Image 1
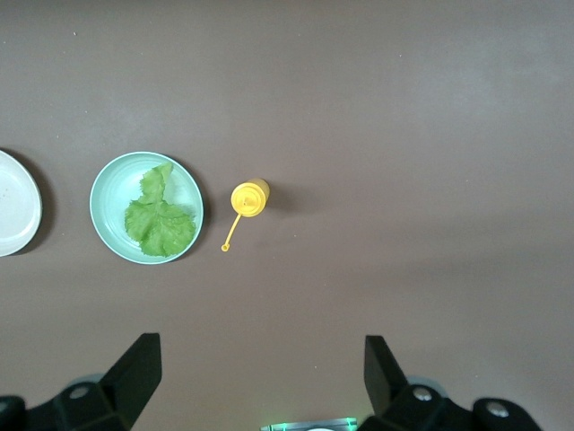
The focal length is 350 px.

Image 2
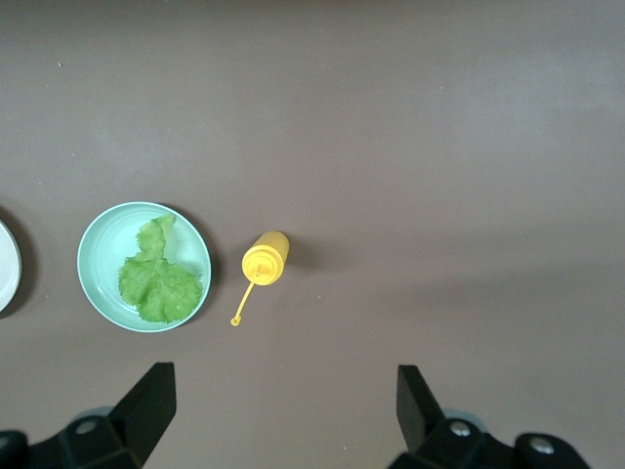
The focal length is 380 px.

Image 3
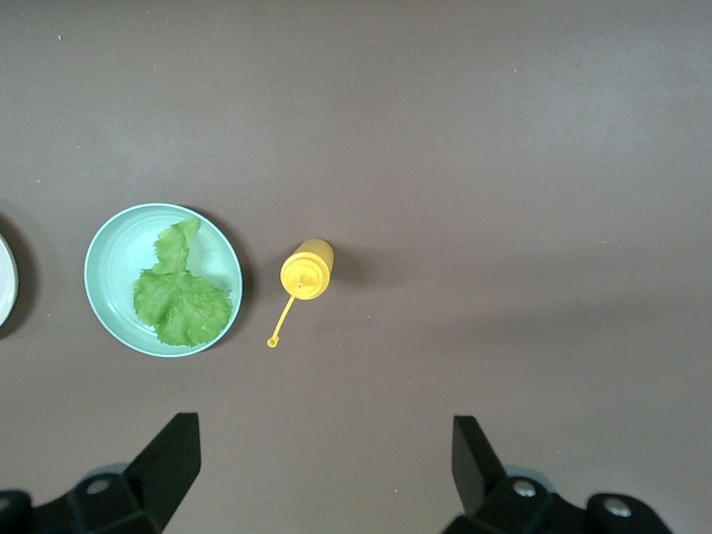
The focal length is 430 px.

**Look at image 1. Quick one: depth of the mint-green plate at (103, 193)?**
It's about 0.609 m away.

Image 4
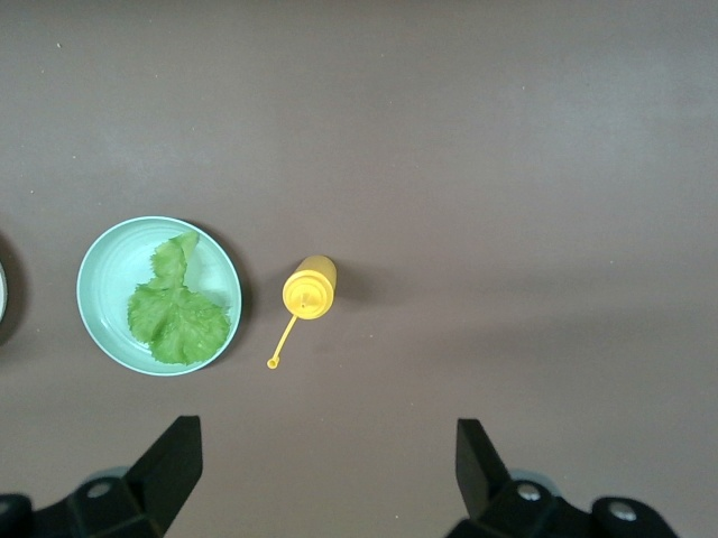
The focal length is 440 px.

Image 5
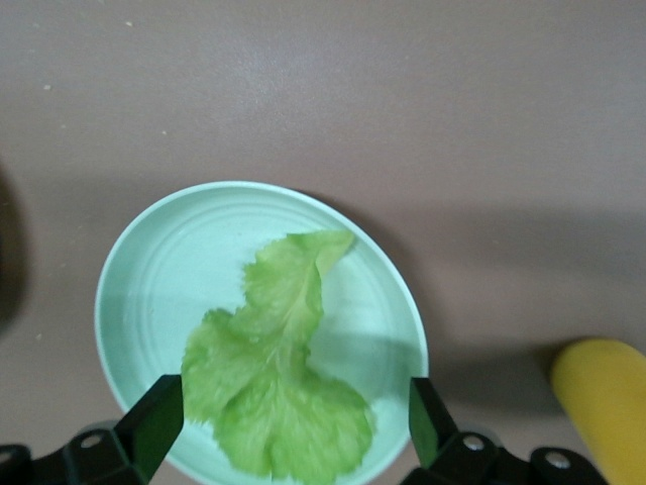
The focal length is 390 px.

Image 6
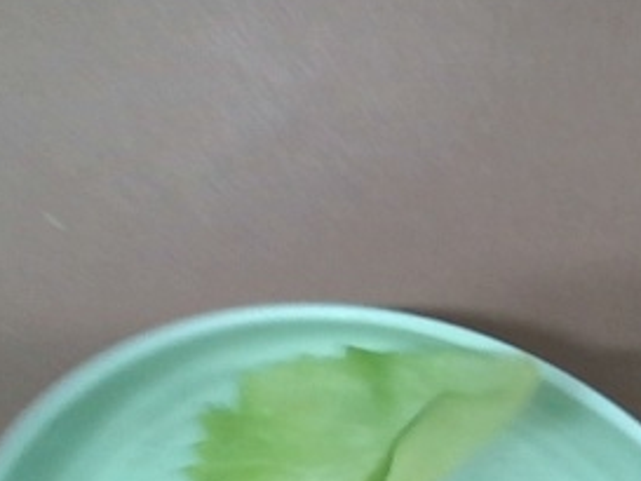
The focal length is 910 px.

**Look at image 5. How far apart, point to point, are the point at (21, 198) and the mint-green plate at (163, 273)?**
That's roughly 0.119 m.

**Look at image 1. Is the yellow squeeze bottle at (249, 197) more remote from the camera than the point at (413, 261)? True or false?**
False.

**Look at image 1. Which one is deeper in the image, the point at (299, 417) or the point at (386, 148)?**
I'd go with the point at (299, 417).

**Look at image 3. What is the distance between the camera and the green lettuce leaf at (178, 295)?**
I'd say 0.553 m.

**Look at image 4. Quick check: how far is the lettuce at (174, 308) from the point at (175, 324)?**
Straight line: 0.020 m.

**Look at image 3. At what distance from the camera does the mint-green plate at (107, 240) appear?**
Approximately 0.539 m.

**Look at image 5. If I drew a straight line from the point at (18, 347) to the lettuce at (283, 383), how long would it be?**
Somewhere around 0.218 m.

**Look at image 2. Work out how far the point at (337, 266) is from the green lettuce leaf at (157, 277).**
My estimate is 0.273 m.

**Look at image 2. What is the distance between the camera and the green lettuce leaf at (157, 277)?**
The depth is 0.569 m.

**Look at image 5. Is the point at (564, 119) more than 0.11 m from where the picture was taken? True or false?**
True.

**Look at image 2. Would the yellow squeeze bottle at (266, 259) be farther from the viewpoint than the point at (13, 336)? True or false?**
False.

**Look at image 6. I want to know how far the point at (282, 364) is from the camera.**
The camera is 0.198 m from the point at (282, 364).

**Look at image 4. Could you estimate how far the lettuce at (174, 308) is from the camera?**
Somewhere near 0.537 m.

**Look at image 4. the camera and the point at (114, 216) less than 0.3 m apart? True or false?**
False.

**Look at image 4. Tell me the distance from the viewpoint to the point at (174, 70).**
Roughly 0.506 m.

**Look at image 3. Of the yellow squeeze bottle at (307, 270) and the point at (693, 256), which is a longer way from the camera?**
The point at (693, 256), by depth.

